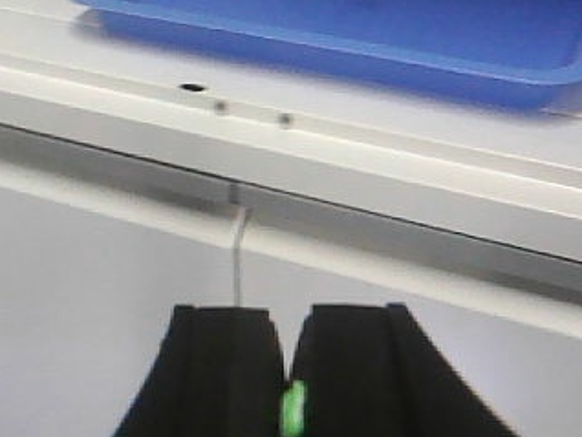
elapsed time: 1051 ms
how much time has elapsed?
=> 1051 ms have elapsed.
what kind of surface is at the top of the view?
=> a white, shelf-like surface
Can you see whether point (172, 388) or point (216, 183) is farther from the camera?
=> Between point (172, 388) and point (216, 183), the one lying at greater depth is point (216, 183).
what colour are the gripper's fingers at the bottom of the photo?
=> the gripper's fingers are black.
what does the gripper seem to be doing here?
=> holding something small and green
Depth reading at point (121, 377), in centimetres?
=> The z-distance from the camera to point (121, 377) is 61.3 cm.
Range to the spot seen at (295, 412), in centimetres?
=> As far as I can tell, the spot seen at (295, 412) is 9.9 cm from the camera.
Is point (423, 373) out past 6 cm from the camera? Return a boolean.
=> True
